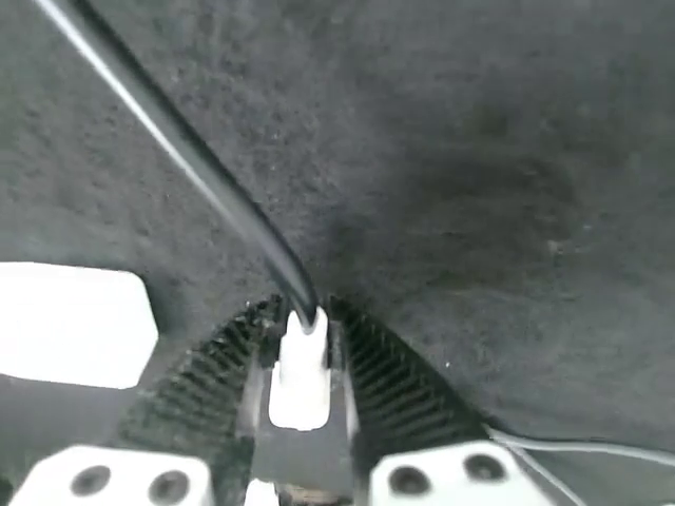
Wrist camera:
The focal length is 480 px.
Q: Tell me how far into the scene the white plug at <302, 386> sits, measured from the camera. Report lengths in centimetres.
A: 12.0 centimetres.
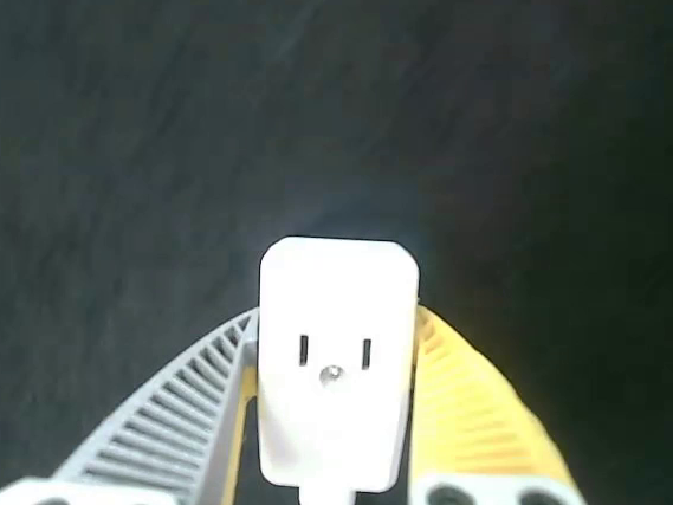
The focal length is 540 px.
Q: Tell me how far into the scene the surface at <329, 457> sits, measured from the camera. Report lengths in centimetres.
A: 10.9 centimetres.
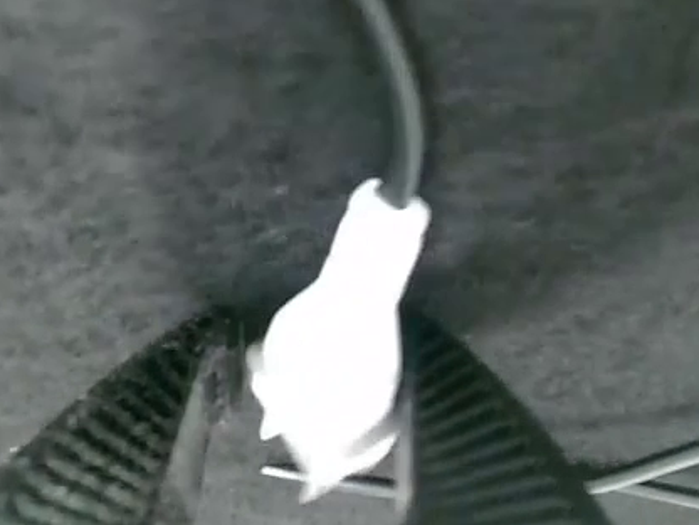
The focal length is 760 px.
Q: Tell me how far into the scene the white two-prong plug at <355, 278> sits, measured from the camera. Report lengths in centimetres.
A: 9.9 centimetres.
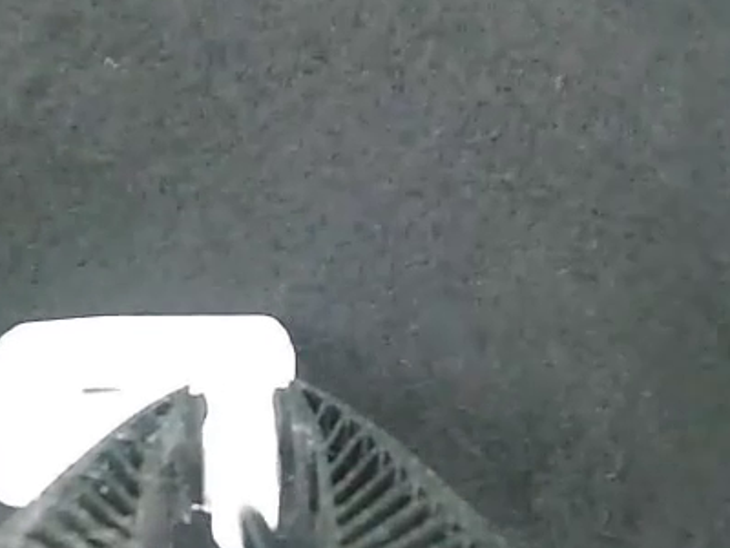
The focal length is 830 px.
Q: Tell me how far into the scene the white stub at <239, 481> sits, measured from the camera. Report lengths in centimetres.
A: 12.1 centimetres.
